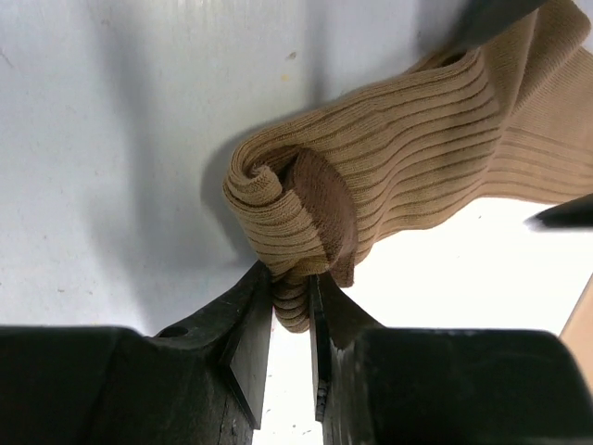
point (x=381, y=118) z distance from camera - 13.1 cm.
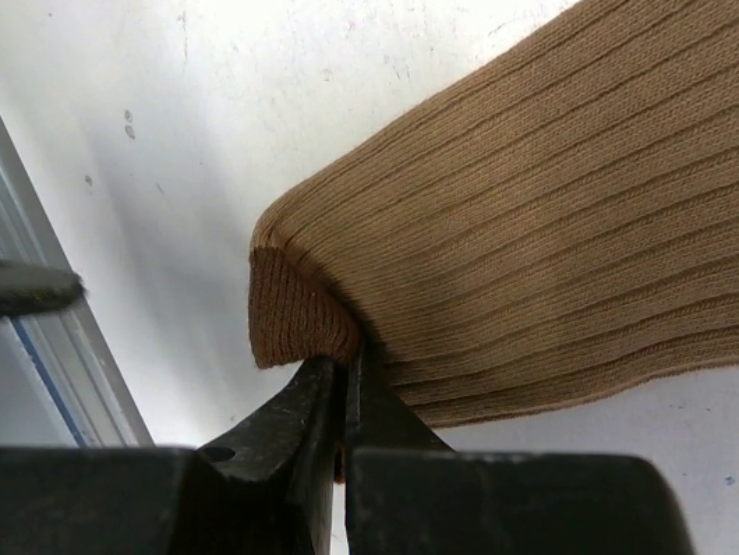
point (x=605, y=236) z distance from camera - 9.7 cm.
